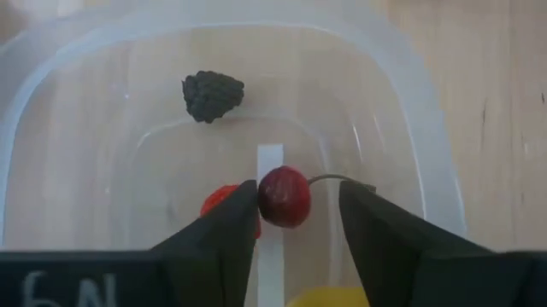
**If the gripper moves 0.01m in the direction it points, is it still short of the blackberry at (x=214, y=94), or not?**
yes

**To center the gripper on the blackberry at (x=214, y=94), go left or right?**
left

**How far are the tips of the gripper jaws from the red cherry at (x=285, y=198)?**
0.9cm

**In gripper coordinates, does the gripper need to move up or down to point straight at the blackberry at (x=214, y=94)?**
up

